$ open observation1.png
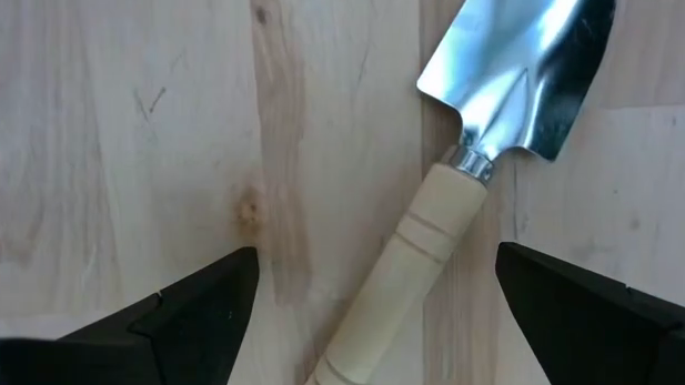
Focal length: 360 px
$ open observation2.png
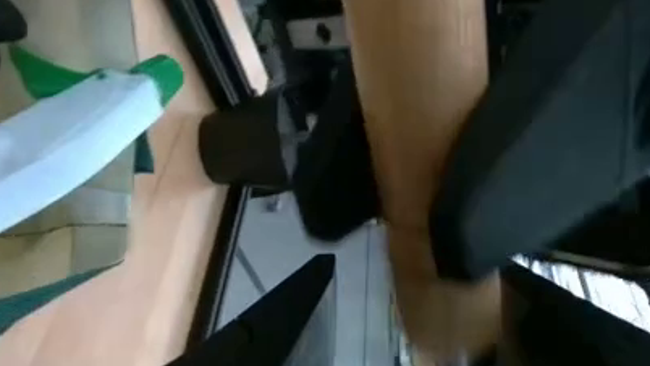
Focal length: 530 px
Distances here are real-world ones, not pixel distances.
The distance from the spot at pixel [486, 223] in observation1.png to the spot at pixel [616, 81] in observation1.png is 5.5 centimetres.
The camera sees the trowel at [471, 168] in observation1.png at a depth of 9.8 centimetres.
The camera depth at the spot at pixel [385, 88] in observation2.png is 5.9 centimetres.
